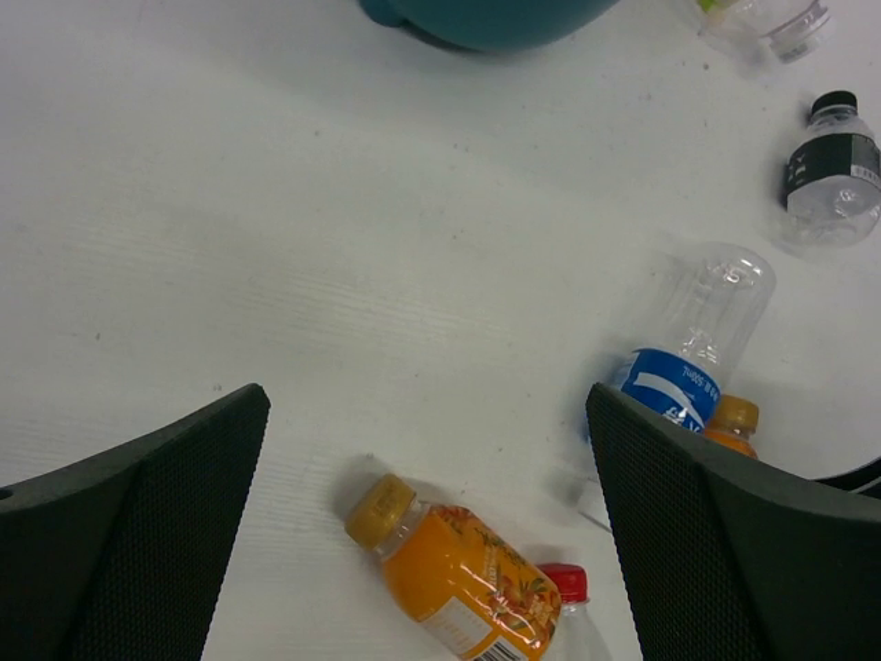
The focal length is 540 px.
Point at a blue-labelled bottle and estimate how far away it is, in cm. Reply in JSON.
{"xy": [684, 364], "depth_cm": 33.2}
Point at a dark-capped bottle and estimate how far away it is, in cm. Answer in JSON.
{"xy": [829, 165], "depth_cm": 41.5}
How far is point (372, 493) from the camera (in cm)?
28.9
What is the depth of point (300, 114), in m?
0.305
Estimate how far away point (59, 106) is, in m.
0.260
